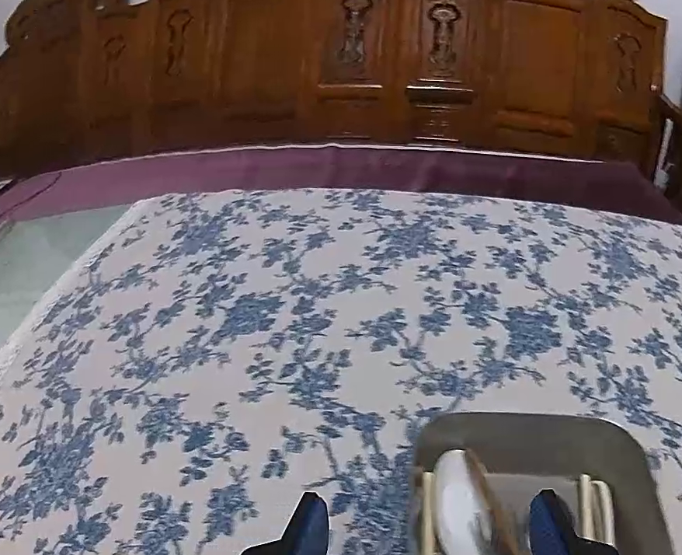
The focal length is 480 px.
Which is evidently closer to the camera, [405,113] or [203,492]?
[203,492]

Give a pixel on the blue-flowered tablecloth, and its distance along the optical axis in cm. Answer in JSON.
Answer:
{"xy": [245, 336], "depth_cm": 36.6}

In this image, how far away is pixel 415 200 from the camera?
57.7cm

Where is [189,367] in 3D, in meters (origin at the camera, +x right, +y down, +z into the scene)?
(-0.116, 0.062, 0.344)

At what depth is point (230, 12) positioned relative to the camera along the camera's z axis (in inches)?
44.77

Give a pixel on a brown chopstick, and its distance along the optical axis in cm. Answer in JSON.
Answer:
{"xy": [502, 531], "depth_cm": 20.7}

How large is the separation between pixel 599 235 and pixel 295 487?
453 mm

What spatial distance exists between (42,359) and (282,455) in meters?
0.26

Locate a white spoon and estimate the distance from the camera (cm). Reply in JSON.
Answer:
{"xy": [459, 539], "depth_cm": 20.5}

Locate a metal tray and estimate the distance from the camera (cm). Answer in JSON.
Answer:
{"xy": [533, 434], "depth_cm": 22.5}

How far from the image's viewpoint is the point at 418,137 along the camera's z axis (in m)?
1.16

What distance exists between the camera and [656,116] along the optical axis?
101.3cm

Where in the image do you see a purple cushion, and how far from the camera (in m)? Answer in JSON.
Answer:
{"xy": [315, 169], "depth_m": 1.002}

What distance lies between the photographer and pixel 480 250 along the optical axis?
18.44 inches

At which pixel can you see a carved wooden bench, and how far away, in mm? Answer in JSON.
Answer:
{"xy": [354, 49], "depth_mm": 1127}

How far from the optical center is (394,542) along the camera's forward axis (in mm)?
217

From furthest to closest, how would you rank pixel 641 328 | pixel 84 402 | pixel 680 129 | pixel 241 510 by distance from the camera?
pixel 680 129 > pixel 641 328 > pixel 84 402 > pixel 241 510

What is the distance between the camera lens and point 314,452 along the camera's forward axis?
271mm

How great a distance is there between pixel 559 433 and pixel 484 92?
1072 millimetres

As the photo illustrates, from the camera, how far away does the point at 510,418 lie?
0.22 metres

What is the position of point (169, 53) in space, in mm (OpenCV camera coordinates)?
(-499, -647, 1189)

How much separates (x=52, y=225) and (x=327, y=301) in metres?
0.49
